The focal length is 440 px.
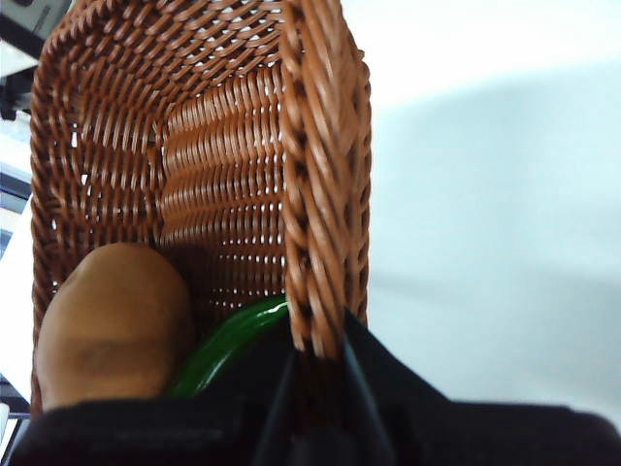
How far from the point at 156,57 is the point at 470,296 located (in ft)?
0.788

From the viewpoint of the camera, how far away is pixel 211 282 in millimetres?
219

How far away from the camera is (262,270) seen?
0.200 m

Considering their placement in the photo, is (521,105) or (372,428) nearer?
(372,428)

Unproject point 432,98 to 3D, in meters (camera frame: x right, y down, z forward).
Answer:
(0.099, -0.115, 0.380)

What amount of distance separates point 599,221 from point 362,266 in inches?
8.09

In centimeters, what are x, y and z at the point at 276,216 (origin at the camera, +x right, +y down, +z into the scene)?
(-1.9, -0.7, 19.8)

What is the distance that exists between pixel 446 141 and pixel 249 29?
0.209m

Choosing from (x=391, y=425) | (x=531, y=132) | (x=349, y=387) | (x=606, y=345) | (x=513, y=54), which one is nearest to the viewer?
(x=391, y=425)

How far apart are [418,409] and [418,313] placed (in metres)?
0.262

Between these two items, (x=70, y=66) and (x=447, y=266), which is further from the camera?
(x=447, y=266)

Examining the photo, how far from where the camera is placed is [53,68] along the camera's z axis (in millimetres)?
218

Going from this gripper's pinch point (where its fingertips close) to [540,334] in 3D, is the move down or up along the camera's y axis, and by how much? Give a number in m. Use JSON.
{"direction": "down", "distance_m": 0.033}

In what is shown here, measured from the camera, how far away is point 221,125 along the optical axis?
0.223 meters

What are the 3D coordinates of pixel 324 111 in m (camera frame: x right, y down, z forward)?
(0.002, -0.029, 0.106)

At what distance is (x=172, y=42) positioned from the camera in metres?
0.208

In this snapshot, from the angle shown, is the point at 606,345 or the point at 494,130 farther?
the point at 494,130

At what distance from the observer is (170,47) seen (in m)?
0.210

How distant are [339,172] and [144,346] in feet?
0.376

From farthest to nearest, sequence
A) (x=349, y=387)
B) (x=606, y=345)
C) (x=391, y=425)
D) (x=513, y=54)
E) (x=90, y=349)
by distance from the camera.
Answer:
(x=513, y=54)
(x=606, y=345)
(x=90, y=349)
(x=349, y=387)
(x=391, y=425)

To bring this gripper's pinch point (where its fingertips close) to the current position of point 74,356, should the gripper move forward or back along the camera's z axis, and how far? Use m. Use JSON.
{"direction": "forward", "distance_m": 0.038}

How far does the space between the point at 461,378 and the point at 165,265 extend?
0.656 ft

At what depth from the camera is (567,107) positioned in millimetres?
308

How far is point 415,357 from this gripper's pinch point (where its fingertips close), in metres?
0.205

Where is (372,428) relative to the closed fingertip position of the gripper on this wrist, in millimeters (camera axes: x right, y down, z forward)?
(9, 7, -41)

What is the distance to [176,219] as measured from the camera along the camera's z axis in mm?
238

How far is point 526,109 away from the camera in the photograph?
1.067ft
